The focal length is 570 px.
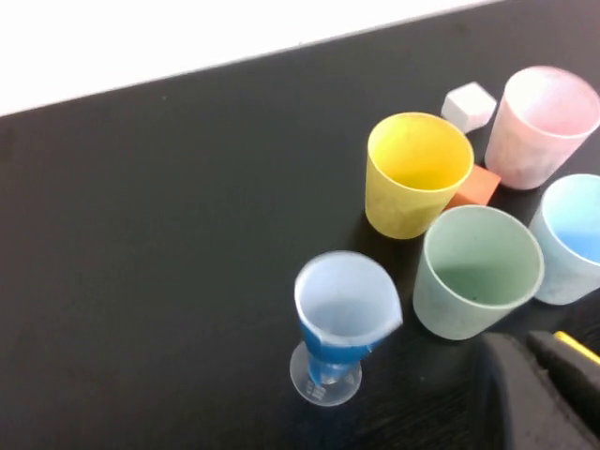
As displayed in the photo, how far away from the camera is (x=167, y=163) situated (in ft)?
1.728

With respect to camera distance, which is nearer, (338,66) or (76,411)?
(76,411)

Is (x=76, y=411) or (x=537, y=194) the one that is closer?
(x=76, y=411)

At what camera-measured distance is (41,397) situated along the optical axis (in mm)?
400

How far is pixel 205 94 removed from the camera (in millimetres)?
583

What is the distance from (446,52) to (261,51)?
0.687 ft

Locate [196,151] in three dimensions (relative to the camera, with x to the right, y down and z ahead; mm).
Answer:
(-99, -75, 538)

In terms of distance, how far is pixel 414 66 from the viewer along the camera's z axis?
632 mm

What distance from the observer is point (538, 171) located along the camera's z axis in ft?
1.678

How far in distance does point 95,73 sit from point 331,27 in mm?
263

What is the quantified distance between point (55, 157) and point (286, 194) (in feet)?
0.695

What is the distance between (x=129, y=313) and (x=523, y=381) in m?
0.387

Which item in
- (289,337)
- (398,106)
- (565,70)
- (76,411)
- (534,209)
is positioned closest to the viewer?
(76,411)

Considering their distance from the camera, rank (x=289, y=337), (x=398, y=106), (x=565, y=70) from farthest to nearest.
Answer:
(x=565, y=70) → (x=398, y=106) → (x=289, y=337)

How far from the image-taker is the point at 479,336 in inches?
17.66

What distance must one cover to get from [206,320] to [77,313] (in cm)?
9.7

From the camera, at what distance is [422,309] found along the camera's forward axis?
43.7 centimetres

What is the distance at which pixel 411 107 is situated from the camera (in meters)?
0.594

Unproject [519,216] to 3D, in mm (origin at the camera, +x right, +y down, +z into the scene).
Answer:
(198, -13, 521)

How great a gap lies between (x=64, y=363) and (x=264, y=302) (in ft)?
0.498

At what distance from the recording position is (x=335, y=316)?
352mm

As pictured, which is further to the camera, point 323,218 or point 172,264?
point 323,218

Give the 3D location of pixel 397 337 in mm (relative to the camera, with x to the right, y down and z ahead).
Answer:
(75, 83, 443)
